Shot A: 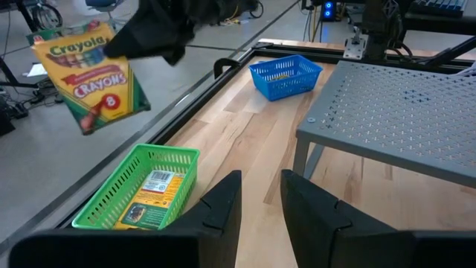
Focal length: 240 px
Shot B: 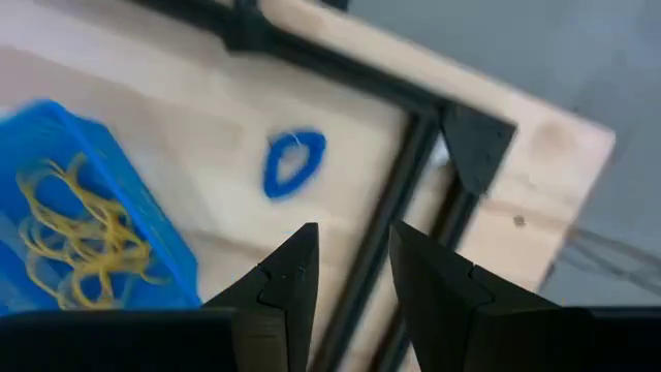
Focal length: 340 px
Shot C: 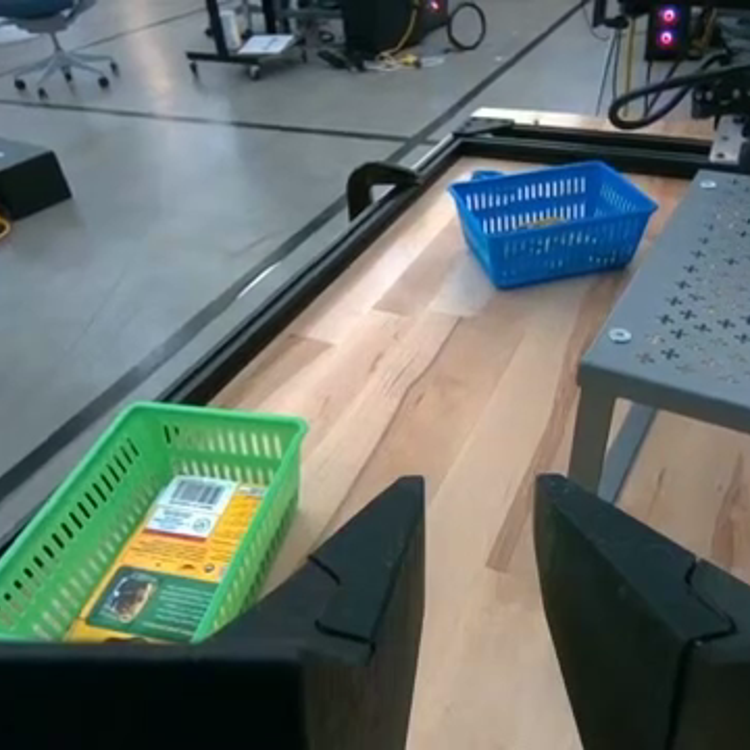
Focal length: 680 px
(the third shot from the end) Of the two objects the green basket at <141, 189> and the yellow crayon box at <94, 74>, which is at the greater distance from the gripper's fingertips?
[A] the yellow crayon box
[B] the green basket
[B]
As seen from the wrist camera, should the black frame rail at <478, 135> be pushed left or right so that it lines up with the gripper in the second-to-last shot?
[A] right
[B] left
[B]
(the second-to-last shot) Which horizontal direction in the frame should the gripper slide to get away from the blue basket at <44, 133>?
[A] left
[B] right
[B]
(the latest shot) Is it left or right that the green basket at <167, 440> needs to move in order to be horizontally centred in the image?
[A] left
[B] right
[B]
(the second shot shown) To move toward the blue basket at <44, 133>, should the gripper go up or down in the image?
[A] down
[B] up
[B]
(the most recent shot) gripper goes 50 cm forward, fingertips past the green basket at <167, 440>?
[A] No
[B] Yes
[B]
